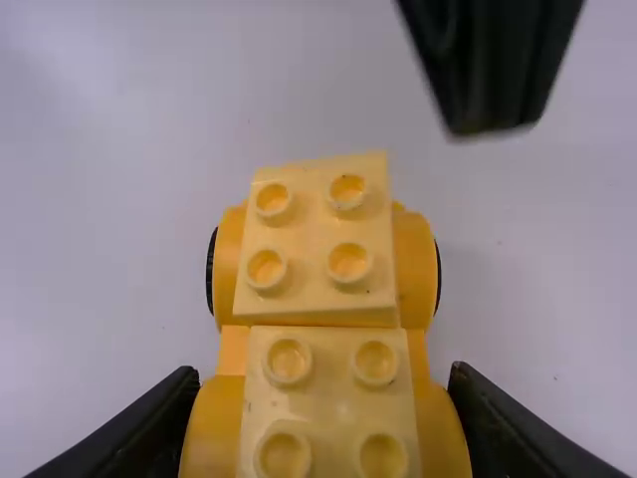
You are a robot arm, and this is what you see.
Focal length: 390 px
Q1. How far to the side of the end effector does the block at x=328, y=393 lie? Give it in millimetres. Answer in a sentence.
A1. The lateral offset of the block at x=328, y=393 from the gripper fingertips is 1 millimeter right.

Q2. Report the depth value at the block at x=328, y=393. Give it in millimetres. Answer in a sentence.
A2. From where the picture was taken, the block at x=328, y=393 is about 71 millimeters away.

